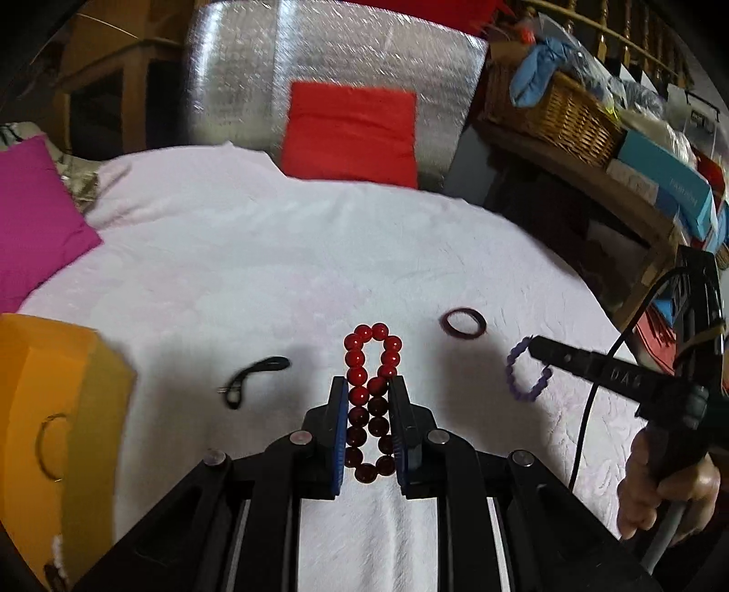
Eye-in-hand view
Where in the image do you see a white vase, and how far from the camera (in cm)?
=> white vase not visible
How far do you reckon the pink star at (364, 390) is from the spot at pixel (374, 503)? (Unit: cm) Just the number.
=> pink star not found
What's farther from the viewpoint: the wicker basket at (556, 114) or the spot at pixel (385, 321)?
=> wicker basket at (556, 114)
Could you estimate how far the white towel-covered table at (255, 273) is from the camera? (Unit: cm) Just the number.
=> 30.3
